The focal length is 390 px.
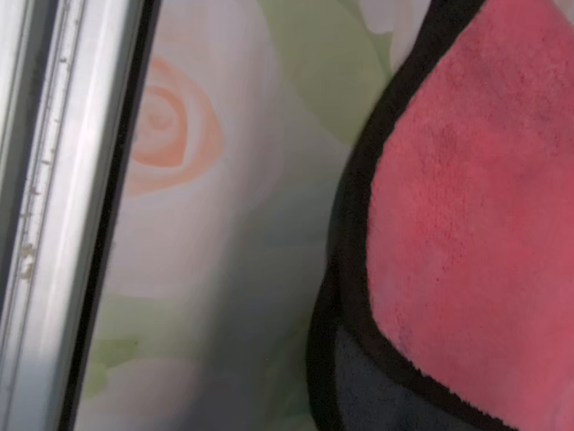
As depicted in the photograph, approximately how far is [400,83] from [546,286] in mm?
108

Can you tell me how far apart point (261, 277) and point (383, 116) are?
6.1 centimetres

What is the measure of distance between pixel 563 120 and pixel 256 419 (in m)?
0.16

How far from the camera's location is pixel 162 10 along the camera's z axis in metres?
0.10

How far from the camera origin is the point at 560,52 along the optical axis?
14.1cm

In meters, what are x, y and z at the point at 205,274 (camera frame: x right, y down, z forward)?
(-0.023, 0.016, 0.115)

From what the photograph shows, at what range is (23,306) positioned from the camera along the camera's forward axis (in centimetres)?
10.2

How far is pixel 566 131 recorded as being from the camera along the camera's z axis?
14.8 cm

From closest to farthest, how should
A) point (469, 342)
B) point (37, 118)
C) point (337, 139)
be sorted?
point (37, 118) → point (337, 139) → point (469, 342)

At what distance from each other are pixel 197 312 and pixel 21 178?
0.05 m

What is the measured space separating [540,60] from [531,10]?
17 millimetres

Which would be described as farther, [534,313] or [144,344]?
[534,313]

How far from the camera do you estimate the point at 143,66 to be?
10.2 cm

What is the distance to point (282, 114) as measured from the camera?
0.375ft

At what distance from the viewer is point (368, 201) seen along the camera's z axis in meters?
0.12

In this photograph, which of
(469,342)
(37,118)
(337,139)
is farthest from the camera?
(469,342)

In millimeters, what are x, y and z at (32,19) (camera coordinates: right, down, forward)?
(-55, -40, 94)

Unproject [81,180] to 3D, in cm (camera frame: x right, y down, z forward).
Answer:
(-5.0, -0.8, 10.2)

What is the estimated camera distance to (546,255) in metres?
0.16

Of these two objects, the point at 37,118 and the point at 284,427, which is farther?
the point at 284,427

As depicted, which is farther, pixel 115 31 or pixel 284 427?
pixel 284 427

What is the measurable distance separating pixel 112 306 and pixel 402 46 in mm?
111

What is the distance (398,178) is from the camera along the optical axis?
5.02 inches
